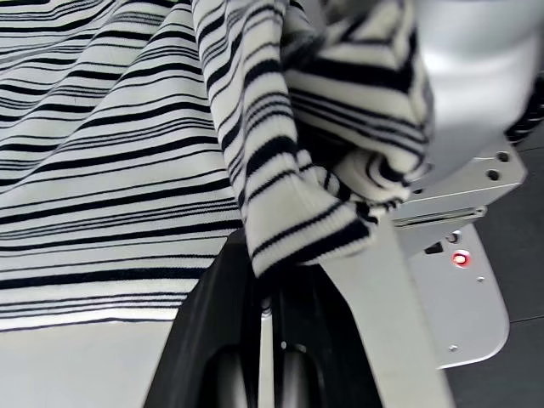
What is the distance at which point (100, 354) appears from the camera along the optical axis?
123mm

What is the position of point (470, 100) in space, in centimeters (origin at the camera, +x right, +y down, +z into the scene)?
(9.2, -5.6, 12.1)

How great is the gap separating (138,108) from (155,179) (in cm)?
4.2

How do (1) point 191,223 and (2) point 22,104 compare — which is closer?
(1) point 191,223

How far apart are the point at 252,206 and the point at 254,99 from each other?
0.028m

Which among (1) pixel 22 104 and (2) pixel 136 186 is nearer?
(2) pixel 136 186

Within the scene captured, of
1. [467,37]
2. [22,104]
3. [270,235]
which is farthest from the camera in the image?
[22,104]

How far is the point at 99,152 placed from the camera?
125mm

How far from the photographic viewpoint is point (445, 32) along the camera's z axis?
10.4cm

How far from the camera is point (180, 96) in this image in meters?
0.125

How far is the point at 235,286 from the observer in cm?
6.0

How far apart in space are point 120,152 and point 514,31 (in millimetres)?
182

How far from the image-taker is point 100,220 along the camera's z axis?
116 millimetres

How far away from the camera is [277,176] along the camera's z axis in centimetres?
6.2

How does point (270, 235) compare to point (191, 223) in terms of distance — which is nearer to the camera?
point (270, 235)

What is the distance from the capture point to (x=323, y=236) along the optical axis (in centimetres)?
6.1

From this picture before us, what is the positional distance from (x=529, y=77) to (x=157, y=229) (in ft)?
0.616

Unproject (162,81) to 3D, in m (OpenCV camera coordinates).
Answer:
(-0.056, -0.070, 0.130)

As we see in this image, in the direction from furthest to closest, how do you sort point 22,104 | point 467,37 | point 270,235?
point 22,104 > point 467,37 > point 270,235

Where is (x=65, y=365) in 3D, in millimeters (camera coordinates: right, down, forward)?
(-104, 72, 127)

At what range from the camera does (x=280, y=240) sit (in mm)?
62

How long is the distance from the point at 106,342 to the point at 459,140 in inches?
8.12

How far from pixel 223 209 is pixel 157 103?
0.066m
